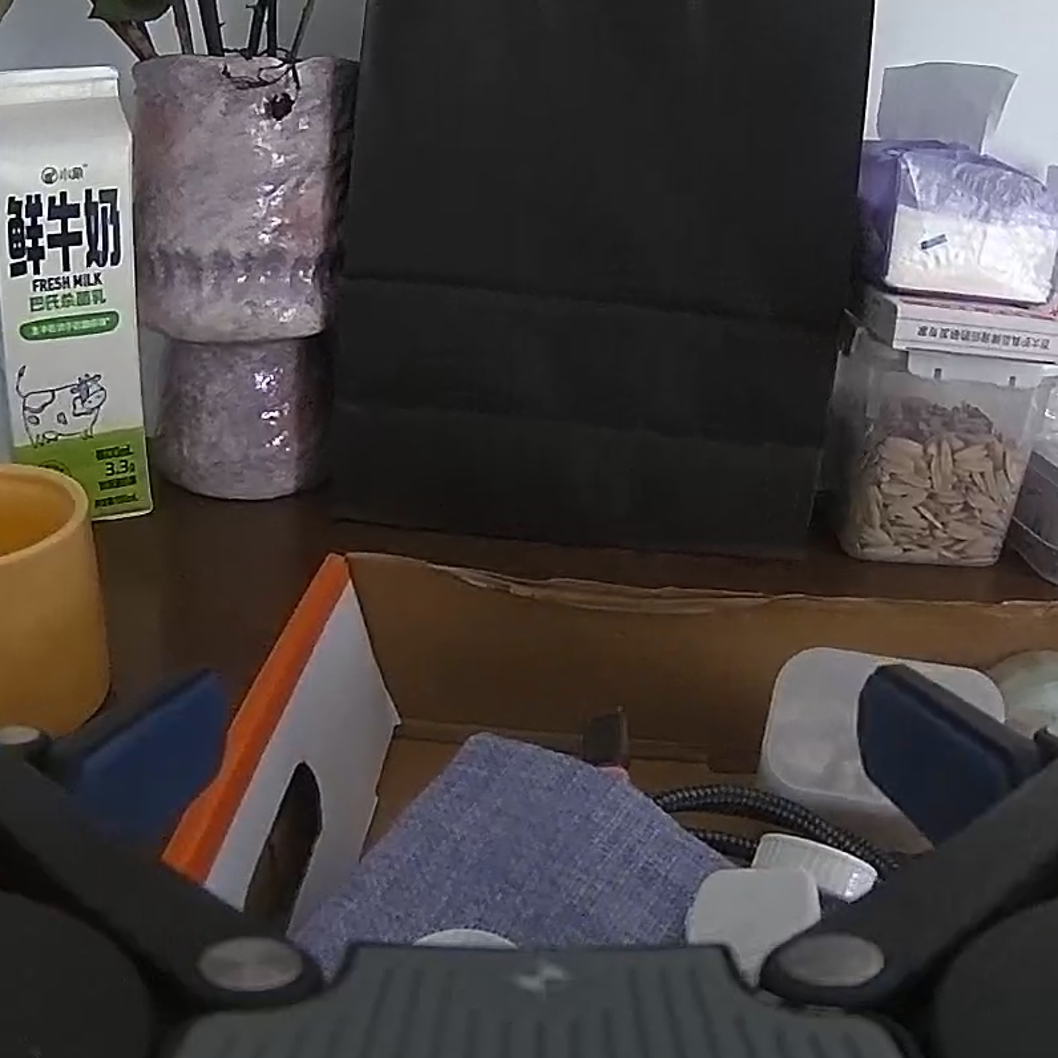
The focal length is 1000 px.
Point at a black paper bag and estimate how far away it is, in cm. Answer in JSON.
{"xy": [605, 164], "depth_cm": 47.7}
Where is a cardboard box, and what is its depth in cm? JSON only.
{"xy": [399, 655], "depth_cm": 33.6}
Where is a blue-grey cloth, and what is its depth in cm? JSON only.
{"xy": [538, 847], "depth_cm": 20.3}
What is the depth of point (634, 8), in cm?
45.8
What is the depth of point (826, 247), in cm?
47.1
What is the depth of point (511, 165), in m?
0.481
